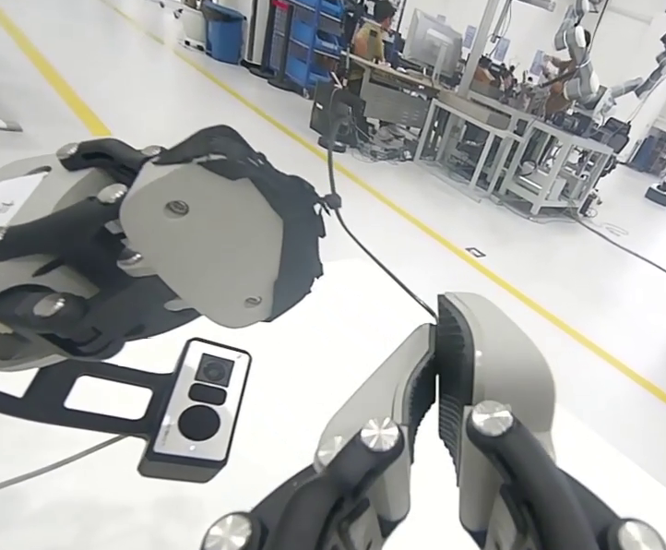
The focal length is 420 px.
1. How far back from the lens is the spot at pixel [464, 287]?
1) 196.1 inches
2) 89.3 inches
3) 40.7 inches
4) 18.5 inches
2
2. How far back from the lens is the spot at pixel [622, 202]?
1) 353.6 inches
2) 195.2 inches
2
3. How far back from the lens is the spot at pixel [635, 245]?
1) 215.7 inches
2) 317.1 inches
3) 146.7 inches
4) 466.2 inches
3
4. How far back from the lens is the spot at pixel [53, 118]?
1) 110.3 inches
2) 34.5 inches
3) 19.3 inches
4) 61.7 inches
1
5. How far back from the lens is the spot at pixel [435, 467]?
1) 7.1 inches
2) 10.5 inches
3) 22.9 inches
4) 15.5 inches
4
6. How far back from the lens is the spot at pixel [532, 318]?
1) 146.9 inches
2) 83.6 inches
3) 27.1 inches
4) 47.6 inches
2
